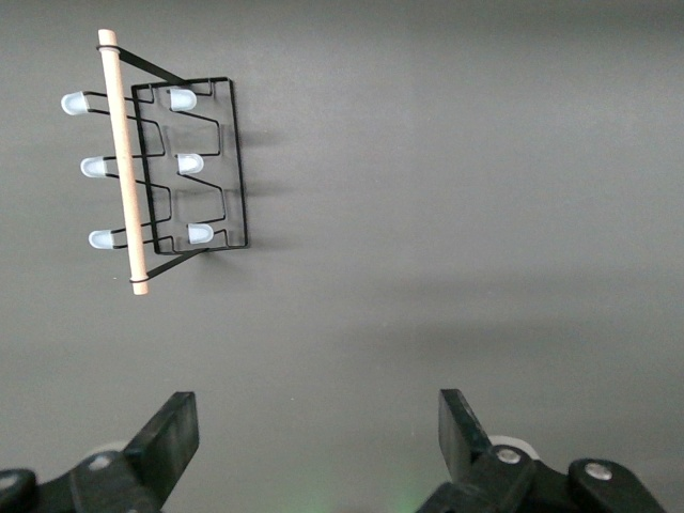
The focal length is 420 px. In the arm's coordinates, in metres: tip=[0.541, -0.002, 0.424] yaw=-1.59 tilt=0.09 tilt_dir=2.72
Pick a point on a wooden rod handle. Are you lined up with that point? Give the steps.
Wooden rod handle: pixel (108, 37)
Spot straight below the gripper: (348, 253)
Error right in the picture ≈ -0.207 m
Error up in the picture ≈ 0.228 m
Picture right, in the arm's axes = (cos(yaw), sin(yaw)) = (cos(-1.59), sin(-1.59)) = (-0.019, -1.000)
Picture up, in the arm's axes = (-sin(yaw), cos(yaw)) = (1.000, -0.019)
Move = error right × picture right + error up × picture up = -0.207 × (-0.019, -1.000) + 0.228 × (1.000, -0.019) = (0.232, 0.203) m
Target = tip + move = (0.541, -0.002) + (0.232, 0.203) = (0.773, 0.201) m
Length of the move = √(0.232² + 0.203²) = 0.308 m
Lined up (within 0.02 m)? 0.308 ≥ 0.02, so no
